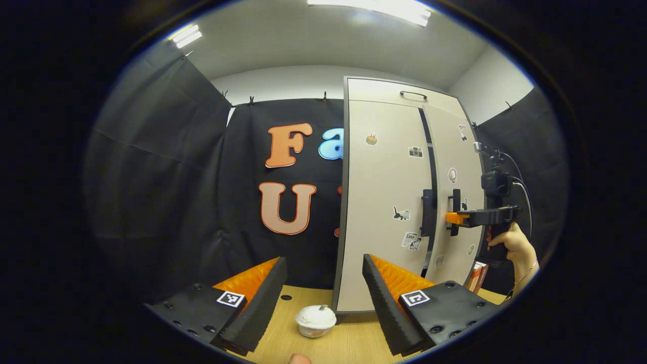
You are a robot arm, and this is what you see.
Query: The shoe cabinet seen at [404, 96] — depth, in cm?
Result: 48.0 centimetres
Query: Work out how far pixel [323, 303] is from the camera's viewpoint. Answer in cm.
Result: 65.4 centimetres
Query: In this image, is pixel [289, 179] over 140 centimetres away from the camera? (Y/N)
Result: N
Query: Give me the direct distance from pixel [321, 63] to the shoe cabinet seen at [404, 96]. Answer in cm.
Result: 193.8 centimetres
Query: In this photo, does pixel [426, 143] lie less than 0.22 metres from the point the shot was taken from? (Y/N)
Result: N
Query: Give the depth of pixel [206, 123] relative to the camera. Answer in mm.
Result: 724 millimetres
